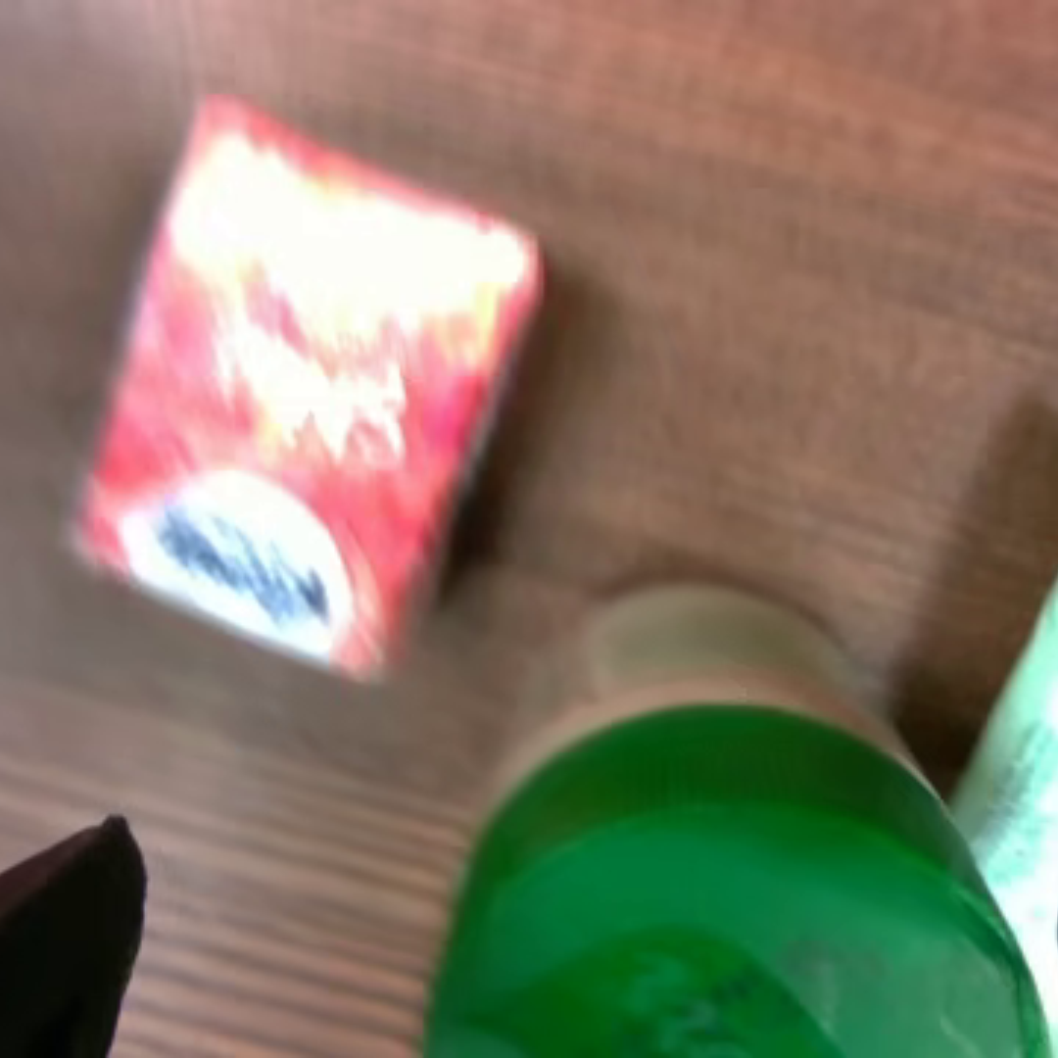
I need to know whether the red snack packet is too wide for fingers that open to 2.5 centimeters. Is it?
yes
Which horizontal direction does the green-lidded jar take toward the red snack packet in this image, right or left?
left
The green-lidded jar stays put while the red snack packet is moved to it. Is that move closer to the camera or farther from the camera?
closer
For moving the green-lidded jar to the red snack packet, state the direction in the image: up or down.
up
